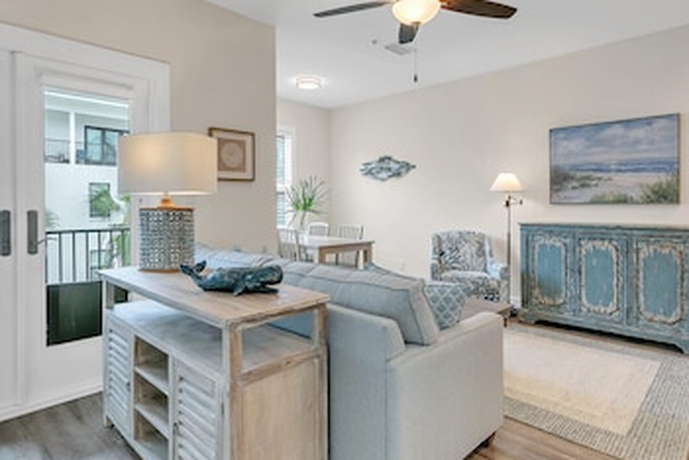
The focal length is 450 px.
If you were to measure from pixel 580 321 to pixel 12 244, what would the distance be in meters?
4.28

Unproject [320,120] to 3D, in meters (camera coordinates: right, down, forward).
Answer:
(-0.37, -1.62, 6.47)

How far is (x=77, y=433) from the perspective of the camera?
7.41 ft

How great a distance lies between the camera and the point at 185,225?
2.20 m

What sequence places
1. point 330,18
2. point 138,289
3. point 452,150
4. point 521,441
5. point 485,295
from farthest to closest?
1. point 452,150
2. point 485,295
3. point 330,18
4. point 521,441
5. point 138,289

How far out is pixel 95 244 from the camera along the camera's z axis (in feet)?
9.09

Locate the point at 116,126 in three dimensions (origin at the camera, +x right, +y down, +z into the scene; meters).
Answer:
(-1.49, -0.68, 2.82)

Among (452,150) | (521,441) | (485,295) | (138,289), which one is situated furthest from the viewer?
(452,150)

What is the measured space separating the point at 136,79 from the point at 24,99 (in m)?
0.67

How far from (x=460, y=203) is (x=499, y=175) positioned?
67 centimetres

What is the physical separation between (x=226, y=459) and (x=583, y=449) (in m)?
1.75

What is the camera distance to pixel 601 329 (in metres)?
3.94

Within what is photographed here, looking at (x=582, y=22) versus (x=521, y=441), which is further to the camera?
(x=582, y=22)

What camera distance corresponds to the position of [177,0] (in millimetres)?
3019

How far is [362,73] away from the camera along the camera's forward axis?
4939 millimetres

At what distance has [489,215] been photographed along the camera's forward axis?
505 centimetres

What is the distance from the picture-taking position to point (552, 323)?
431cm

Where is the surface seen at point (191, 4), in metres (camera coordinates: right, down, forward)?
(-1.11, -1.62, 3.10)

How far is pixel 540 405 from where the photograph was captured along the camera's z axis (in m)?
2.66

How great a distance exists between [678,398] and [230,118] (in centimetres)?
349

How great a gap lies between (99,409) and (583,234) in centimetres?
388

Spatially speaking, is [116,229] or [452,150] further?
[452,150]

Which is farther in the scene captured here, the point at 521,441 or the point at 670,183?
the point at 670,183
